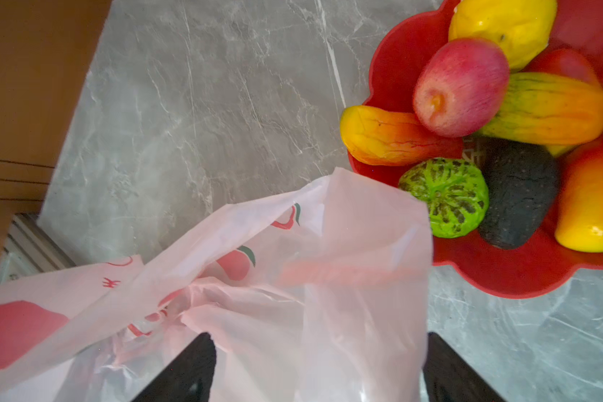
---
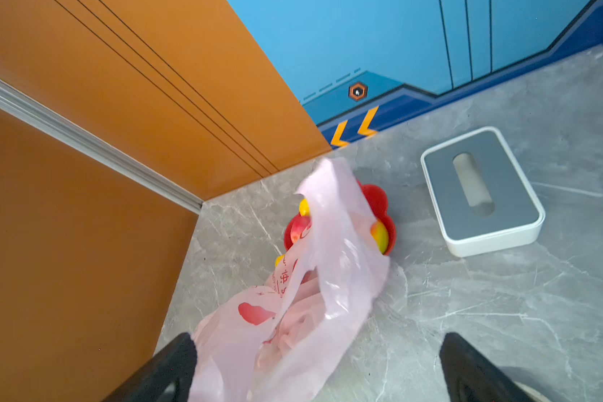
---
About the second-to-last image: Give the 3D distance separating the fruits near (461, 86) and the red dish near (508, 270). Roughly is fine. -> 6 inches
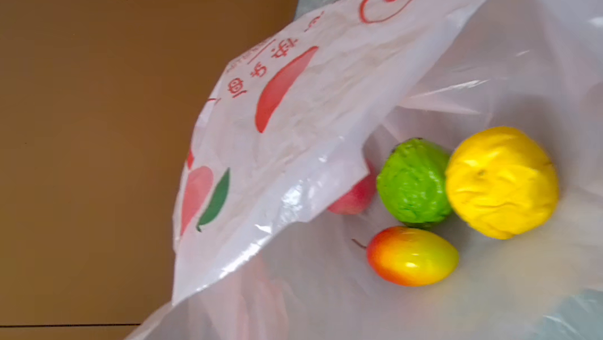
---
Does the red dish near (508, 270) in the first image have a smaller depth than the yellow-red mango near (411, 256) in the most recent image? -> yes
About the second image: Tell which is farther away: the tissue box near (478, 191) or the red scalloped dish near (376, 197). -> the red scalloped dish
